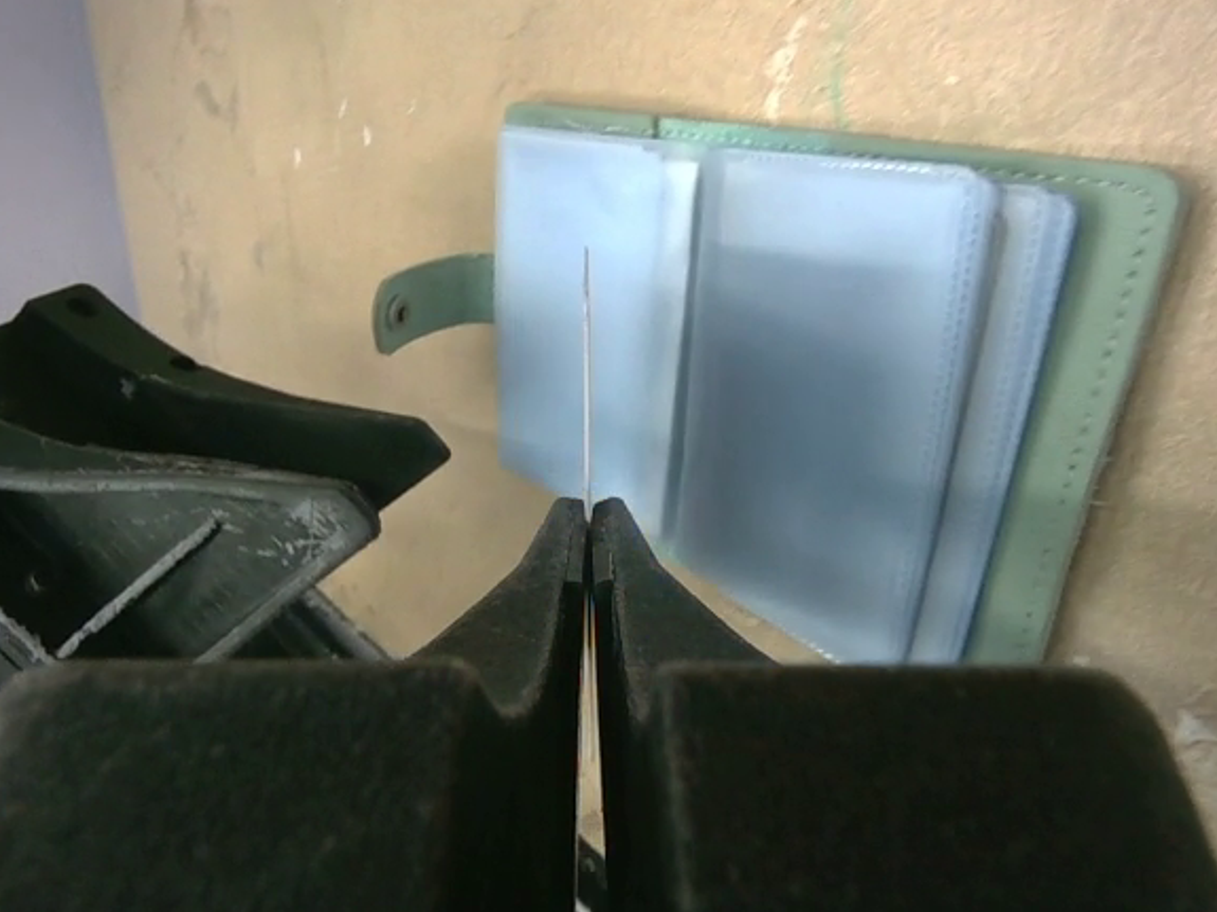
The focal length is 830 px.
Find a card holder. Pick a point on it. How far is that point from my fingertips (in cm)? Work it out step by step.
Where the fingertips would meet: at (589, 514), depth ~ 15.0 cm
Card holder: at (839, 303), depth ~ 14.4 cm
Forward = object depth - fingertip depth = 14.4 - 15.0 = -0.6 cm
Right of the fingertips ~ 4.3 cm
Down from the fingertips ~ -3.7 cm
Total distance = sqrt(forward**2 + right**2 + down**2) = sqrt((-0.6)**2 + 4.3**2 + (-3.7)**2) = 5.7 cm
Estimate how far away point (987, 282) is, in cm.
12.3
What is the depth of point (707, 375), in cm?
17.6
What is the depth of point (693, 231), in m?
0.174
